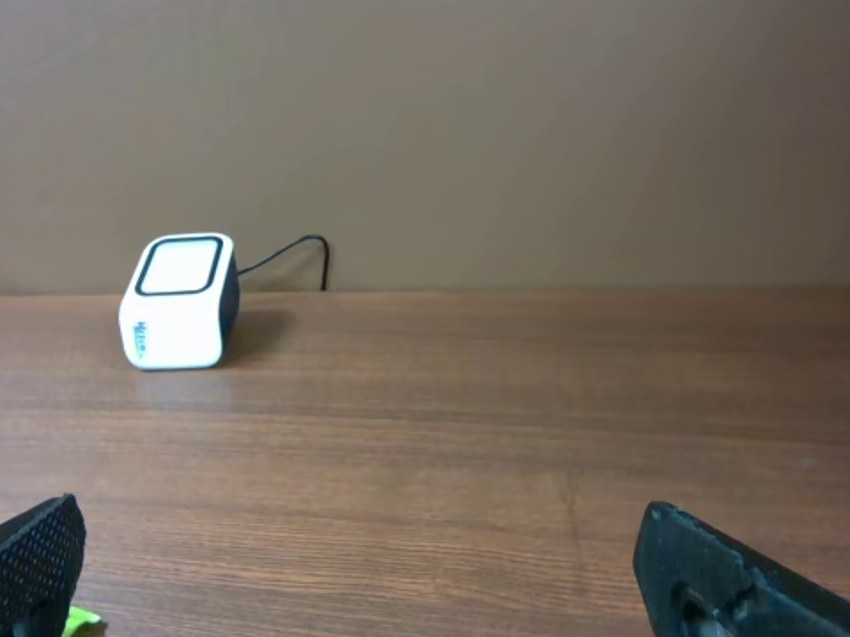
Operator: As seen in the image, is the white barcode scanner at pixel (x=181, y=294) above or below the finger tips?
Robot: above
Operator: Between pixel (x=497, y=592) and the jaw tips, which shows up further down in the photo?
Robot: pixel (x=497, y=592)
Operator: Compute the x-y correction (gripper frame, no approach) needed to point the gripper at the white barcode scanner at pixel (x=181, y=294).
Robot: 15.6 centimeters to the left and 11.7 centimeters down
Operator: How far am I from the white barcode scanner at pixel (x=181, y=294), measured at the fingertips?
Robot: roughly 43.2 centimeters
